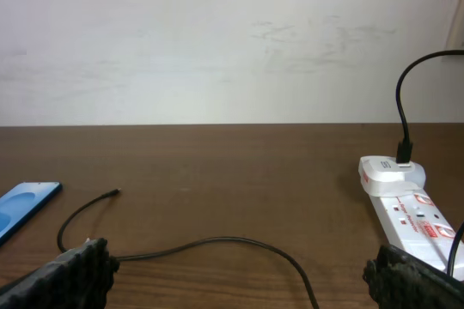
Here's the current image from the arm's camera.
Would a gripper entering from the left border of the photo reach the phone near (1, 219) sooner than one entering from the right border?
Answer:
yes
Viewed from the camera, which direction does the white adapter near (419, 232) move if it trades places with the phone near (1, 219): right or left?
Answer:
left
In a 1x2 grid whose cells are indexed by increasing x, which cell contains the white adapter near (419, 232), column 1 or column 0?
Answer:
column 1
